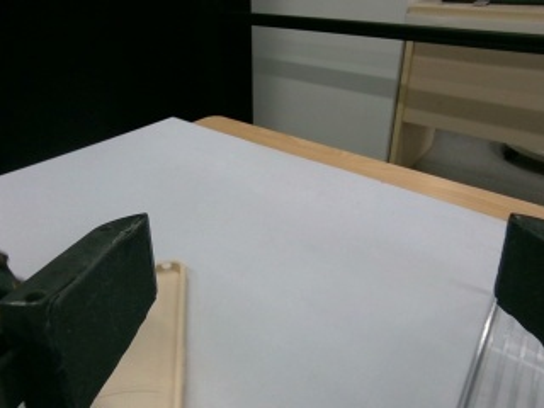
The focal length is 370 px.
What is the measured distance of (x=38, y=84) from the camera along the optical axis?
47.69 inches

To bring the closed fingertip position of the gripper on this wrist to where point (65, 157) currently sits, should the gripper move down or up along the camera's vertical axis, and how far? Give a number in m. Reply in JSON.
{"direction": "up", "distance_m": 0.073}

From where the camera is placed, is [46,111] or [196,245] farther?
[46,111]

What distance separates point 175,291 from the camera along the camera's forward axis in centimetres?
30.8

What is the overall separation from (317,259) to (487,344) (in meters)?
0.147

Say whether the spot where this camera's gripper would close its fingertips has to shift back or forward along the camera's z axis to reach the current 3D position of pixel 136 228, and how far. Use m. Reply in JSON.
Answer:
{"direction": "back", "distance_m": 0.030}

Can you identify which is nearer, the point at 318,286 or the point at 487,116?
the point at 318,286

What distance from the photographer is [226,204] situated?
42.0 cm

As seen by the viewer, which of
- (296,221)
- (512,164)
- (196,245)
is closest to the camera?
(196,245)

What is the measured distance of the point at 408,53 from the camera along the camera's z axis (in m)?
1.348

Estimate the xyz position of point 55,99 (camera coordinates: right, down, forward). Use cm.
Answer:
(-72.3, -35.0, 126.6)

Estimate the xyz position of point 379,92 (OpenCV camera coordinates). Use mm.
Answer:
(440, -452, 1474)

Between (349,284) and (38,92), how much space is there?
129.6cm

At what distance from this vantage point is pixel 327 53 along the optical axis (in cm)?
154.2

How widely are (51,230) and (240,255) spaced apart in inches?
7.92

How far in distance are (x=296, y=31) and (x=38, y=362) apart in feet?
5.653

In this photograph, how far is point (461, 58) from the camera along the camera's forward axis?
125.0 centimetres

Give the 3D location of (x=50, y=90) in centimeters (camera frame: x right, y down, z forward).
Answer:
(-72.8, -37.2, 124.6)

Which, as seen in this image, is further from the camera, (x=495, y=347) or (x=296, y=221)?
(x=296, y=221)

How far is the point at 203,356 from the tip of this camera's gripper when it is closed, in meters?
0.184

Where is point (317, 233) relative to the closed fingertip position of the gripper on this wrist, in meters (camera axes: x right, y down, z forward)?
(0.031, 0.024, 0.258)

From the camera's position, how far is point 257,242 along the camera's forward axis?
0.360 metres

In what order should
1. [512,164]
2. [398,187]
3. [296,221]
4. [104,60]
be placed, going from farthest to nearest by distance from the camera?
[512,164] > [104,60] > [398,187] > [296,221]

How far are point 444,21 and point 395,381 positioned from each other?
128.8 centimetres

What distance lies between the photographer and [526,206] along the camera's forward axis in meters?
0.431

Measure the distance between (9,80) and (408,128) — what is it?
57.38 inches

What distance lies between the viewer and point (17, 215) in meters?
0.414
